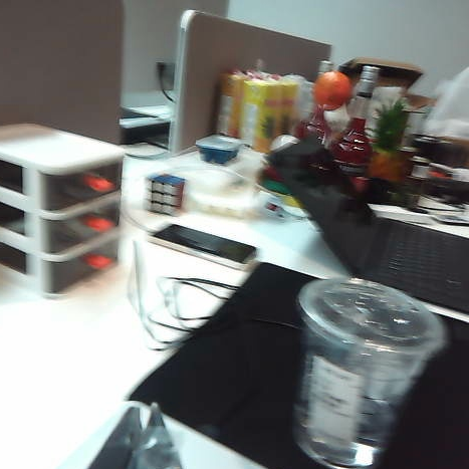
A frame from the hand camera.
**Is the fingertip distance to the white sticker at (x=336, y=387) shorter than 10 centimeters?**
no

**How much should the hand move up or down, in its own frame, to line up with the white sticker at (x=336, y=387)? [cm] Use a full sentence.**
For the arm to point straight at the white sticker at (x=336, y=387), its up/down shift in the tool frame is 15.7 centimeters down.

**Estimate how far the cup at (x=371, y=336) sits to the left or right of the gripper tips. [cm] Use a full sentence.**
The TCP must translate sideways to align with the cup at (x=371, y=336), by 12.4 centimeters to the right.

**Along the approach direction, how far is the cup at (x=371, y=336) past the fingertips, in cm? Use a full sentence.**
The axial distance from the jaws to the cup at (x=371, y=336) is 16.2 centimeters.

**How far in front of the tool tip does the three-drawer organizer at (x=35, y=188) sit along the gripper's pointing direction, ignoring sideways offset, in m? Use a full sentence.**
The forward offset of the three-drawer organizer at (x=35, y=188) from the gripper's fingertips along the approach axis is 0.373 meters.

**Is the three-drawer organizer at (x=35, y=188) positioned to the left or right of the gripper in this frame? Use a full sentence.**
The three-drawer organizer at (x=35, y=188) lies to the gripper's left.

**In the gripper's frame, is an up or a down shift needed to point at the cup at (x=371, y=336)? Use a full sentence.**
For pointing at the cup at (x=371, y=336), the required vertical shift in the tool frame is down.

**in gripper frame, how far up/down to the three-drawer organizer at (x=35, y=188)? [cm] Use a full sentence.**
In gripper coordinates, the vertical correction needed to align with the three-drawer organizer at (x=35, y=188) is 10.0 centimeters down.

